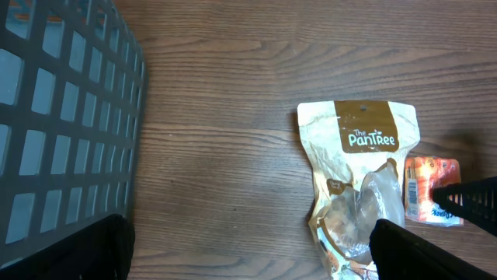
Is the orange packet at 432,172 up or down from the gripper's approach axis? Down
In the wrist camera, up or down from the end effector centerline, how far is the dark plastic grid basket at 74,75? 3.6 centimeters up
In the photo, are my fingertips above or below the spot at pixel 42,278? Above
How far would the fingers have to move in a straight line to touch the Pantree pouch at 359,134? Approximately 22.7 centimeters
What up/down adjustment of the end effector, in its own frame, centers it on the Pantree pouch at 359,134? 4.6 centimeters down
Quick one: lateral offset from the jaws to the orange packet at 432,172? 21.4 centimeters to the right
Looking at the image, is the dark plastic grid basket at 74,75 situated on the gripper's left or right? Left
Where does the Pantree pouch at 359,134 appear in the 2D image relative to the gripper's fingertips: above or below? Above
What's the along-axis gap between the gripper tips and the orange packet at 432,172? Approximately 17.7 centimeters
